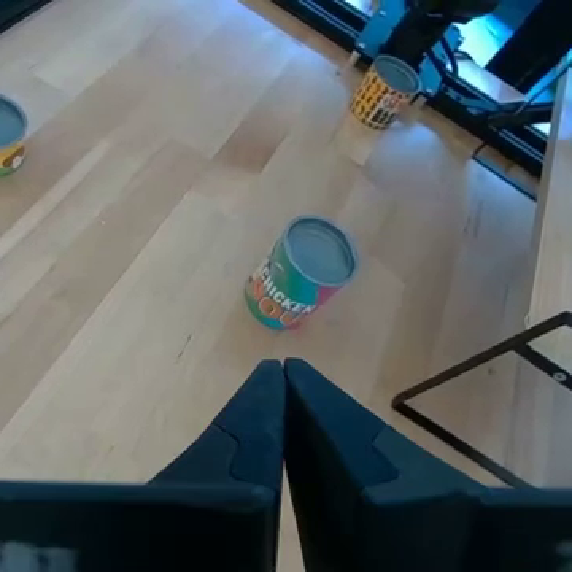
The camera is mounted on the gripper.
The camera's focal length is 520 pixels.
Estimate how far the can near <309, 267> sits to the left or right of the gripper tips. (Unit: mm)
right by 49 millimetres
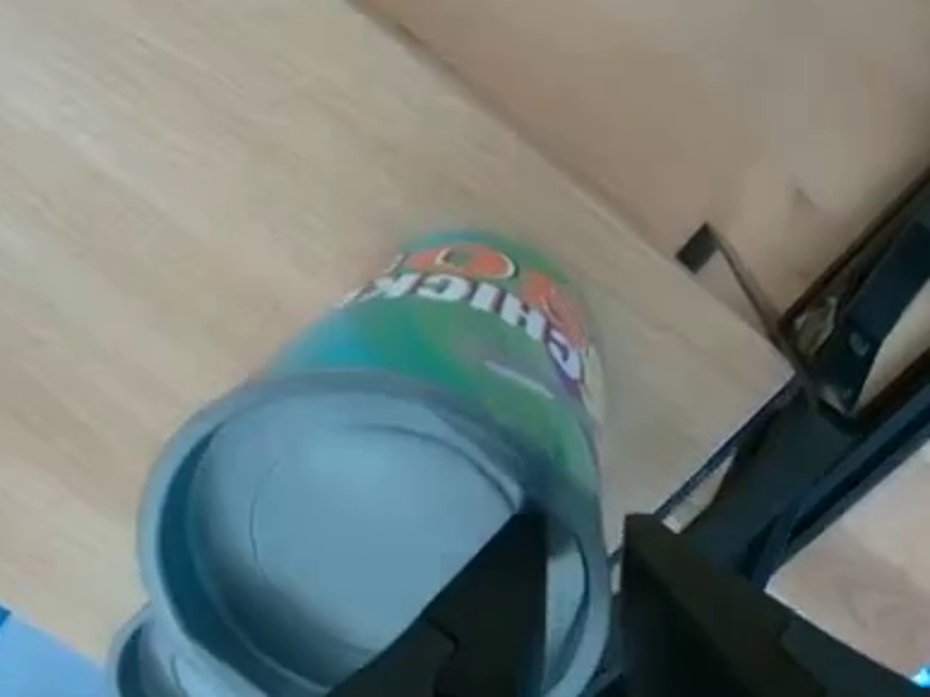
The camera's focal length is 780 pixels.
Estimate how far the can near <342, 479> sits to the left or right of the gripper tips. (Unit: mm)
left by 36 millimetres
